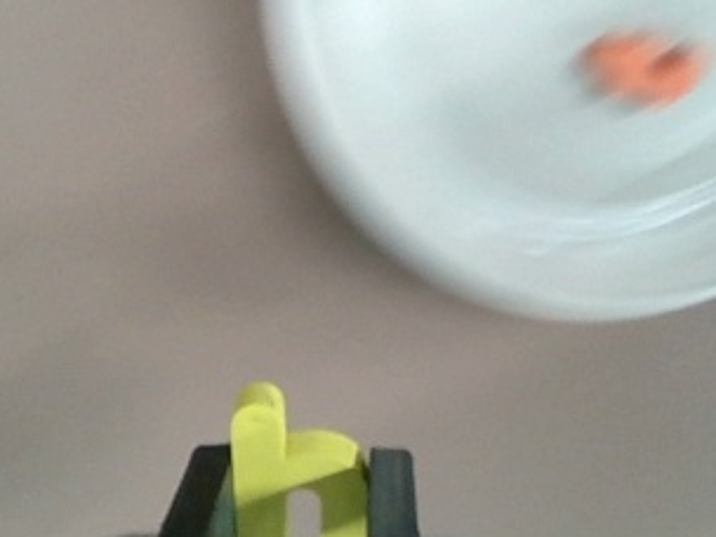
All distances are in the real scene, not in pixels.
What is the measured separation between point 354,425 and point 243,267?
66 millimetres

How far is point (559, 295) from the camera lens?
26.3cm

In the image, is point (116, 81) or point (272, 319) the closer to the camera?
point (116, 81)

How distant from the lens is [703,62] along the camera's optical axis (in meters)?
0.25

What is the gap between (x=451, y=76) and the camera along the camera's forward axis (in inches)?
9.48

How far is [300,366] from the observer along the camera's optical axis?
279mm

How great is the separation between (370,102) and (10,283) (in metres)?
0.11

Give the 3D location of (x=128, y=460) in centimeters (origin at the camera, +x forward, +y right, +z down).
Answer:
(28.4, -6.9, 5.7)

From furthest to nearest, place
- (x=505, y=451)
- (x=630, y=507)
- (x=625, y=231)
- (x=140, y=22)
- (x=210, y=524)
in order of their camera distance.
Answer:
(x=630, y=507)
(x=505, y=451)
(x=625, y=231)
(x=140, y=22)
(x=210, y=524)

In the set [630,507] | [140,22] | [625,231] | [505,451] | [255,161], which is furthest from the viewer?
[630,507]

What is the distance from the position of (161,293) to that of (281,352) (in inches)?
1.59

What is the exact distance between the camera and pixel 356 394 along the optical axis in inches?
11.30

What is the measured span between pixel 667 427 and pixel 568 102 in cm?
12.7

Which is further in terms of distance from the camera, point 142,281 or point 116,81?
point 142,281

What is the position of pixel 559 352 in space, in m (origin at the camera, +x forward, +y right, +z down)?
(0.293, 0.064, 0.026)

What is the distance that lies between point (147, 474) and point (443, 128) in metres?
0.14

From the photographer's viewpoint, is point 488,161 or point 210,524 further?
point 488,161

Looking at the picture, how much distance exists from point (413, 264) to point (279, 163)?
0.167 ft

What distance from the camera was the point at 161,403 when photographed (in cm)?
27.7

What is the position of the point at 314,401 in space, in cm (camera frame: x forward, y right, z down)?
(28.6, -1.3, 4.0)

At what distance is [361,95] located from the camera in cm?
23.0

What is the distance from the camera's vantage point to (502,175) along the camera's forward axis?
0.839 ft

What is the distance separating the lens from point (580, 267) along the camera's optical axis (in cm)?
26.6
